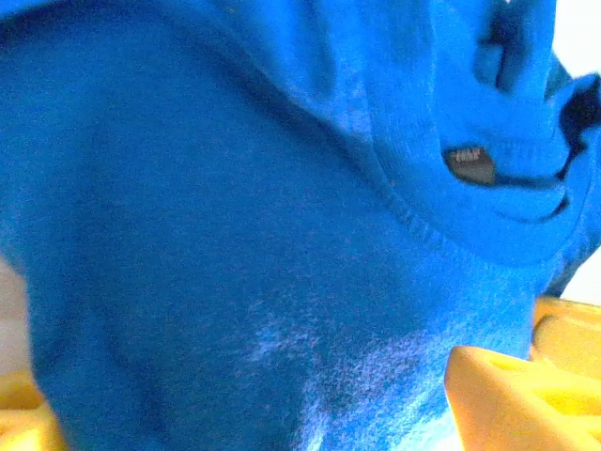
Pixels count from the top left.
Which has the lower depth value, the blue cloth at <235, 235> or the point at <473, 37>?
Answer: blue cloth at <235, 235>
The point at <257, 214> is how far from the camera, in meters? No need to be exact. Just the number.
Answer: 0.09
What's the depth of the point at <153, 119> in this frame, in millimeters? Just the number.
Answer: 78
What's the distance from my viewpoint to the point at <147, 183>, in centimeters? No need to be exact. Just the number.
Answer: 8
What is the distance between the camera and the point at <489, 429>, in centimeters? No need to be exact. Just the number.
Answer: 8
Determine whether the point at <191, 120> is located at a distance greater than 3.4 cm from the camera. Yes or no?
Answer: Yes.
